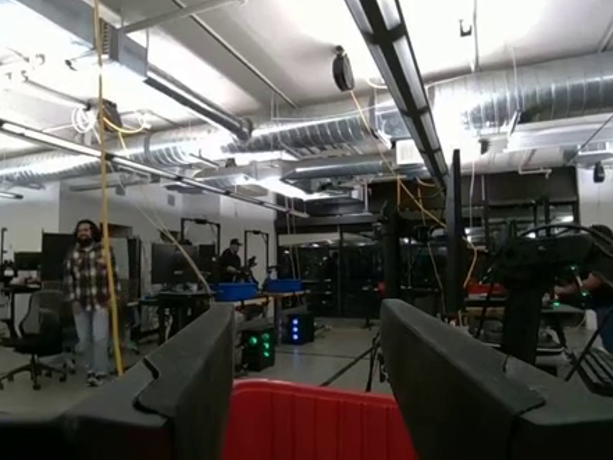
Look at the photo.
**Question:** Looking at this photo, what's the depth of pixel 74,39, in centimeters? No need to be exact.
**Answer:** Roughly 295 cm

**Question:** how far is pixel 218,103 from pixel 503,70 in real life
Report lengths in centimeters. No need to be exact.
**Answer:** Roughly 267 cm

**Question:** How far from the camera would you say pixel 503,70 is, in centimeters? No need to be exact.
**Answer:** Roughly 407 cm

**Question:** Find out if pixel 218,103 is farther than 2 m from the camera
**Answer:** Yes

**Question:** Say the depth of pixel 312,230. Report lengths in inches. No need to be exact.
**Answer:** Roughly 248 in

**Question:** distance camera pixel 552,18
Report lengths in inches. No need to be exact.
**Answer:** Roughly 138 in

